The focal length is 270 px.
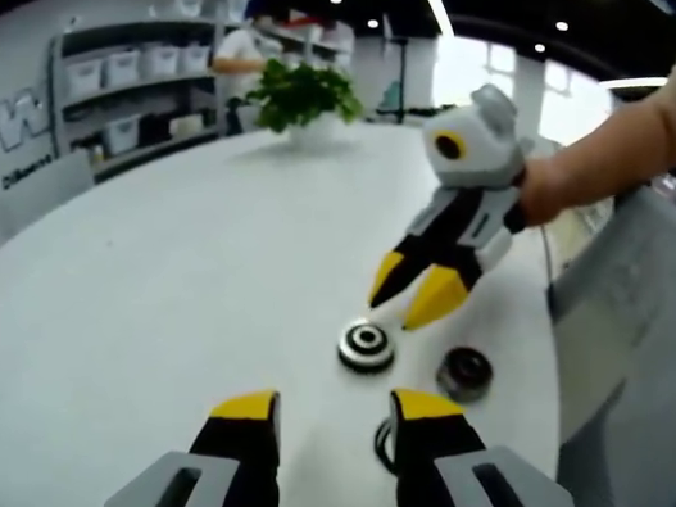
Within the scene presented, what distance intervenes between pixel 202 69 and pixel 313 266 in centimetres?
232.2

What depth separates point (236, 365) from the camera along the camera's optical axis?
184 millimetres

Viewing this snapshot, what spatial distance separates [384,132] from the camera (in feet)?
4.067

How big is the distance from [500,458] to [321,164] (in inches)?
26.47

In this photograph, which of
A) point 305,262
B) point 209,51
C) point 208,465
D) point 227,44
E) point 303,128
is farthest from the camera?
point 209,51

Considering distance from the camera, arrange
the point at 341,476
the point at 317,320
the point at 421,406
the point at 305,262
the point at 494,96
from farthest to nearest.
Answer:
1. the point at 305,262
2. the point at 317,320
3. the point at 494,96
4. the point at 341,476
5. the point at 421,406

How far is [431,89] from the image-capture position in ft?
14.067

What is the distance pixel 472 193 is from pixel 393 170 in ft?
1.502

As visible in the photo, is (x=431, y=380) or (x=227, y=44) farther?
(x=227, y=44)

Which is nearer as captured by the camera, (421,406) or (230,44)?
(421,406)

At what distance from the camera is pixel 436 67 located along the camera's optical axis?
402.7cm

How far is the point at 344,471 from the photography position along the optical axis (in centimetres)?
12.3

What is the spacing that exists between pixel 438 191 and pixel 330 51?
14.250 ft

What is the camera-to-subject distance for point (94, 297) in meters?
0.228

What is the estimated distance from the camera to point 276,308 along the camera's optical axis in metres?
0.239

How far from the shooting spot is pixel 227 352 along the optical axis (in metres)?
0.193

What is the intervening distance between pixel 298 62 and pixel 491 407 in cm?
385.1

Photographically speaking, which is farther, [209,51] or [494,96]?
[209,51]

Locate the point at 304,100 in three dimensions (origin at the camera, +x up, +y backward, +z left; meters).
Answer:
(0.429, -0.676, 0.089)

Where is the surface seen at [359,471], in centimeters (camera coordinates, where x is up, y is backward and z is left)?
(-12.8, -12.3, -1.4)

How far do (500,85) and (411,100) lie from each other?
6.010ft

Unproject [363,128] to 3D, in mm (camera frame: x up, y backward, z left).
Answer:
(653, -1324, -138)

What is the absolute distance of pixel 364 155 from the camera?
75.9 centimetres
